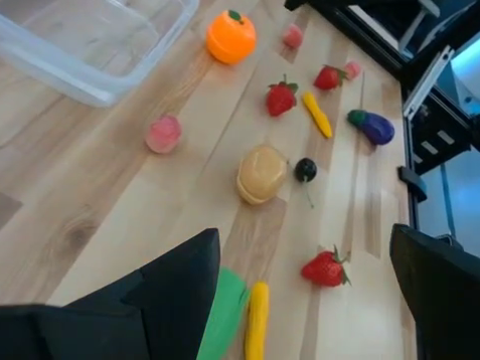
Which way should the end effector shift to line up with the strawberry at pixel (323, 271), left or right? Use a full sentence. -> The strawberry at pixel (323, 271) lies to the gripper's right.
Left or right: where is the fruit at pixel (329, 78) relative to the jaws? Use a full sentence. -> The fruit at pixel (329, 78) lies to the gripper's right.
please estimate depth for the fruit at pixel (329, 78)
Use a full sentence. -> The estimated depth of the fruit at pixel (329, 78) from the camera is 46 cm.
